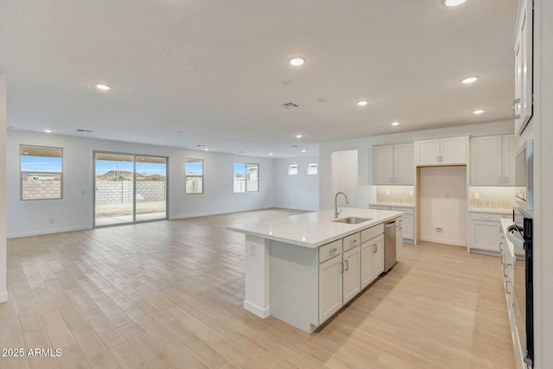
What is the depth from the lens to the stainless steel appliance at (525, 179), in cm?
129.6
